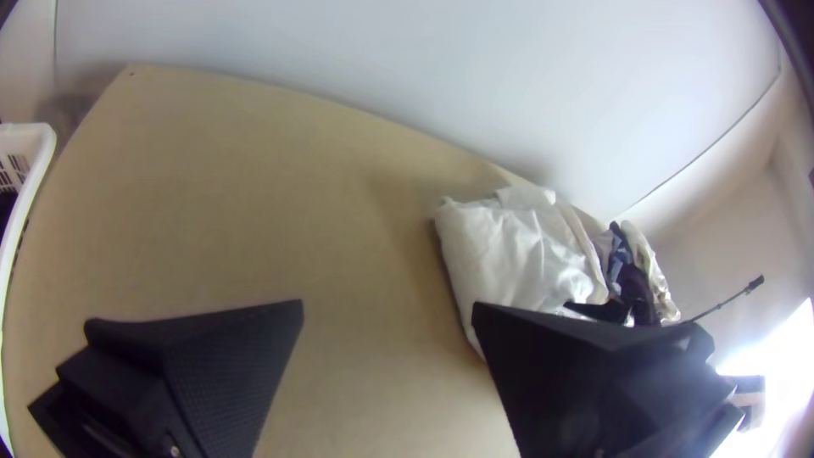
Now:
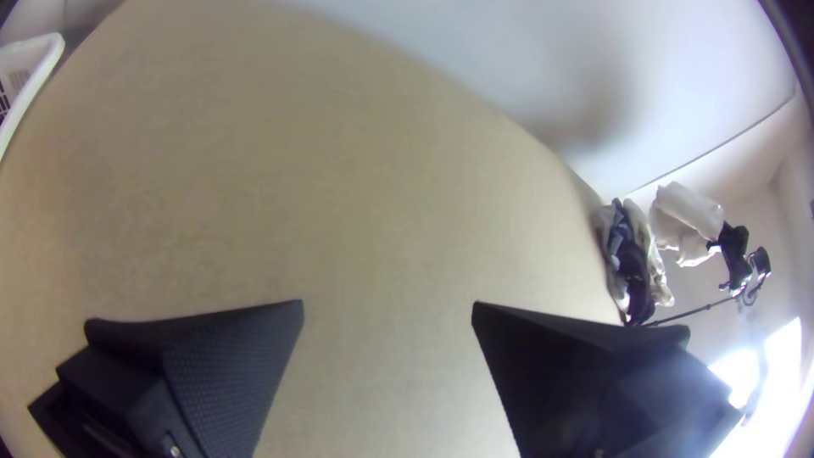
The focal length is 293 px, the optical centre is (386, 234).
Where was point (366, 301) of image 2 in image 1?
[361, 381]
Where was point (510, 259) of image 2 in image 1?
hidden
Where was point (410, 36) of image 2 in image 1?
[391, 94]
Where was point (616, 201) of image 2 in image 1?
[613, 225]
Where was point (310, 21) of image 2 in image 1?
[289, 99]
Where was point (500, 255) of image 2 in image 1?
hidden
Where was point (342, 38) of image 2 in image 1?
[322, 113]
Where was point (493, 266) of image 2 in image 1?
hidden
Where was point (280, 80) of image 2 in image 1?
[264, 174]
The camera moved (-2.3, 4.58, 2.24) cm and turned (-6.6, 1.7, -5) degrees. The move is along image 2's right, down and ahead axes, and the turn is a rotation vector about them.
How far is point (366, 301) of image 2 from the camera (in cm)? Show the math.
In image 1: (361, 381)
Lens distortion: too large to triangulate
Depth by eye ≈ 21.9 cm
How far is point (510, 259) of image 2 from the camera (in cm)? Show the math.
In image 1: hidden, so can't triangulate
Depth by eye ≈ 33.5 cm
